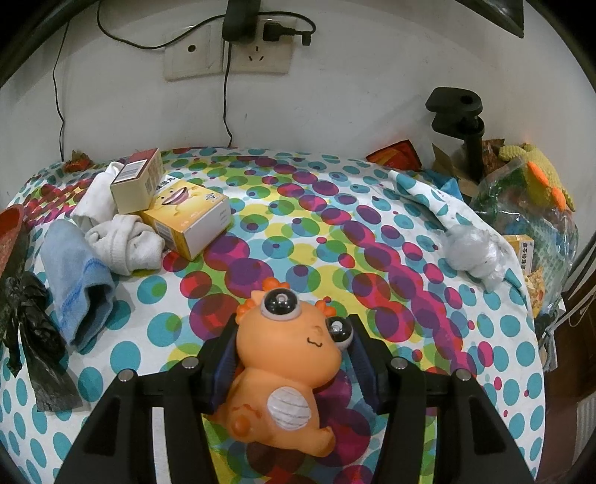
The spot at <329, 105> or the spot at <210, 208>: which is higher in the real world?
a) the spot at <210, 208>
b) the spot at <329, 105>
b
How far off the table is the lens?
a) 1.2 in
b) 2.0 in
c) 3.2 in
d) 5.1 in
d
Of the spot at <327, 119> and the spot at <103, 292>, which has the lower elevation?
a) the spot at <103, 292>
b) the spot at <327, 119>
a
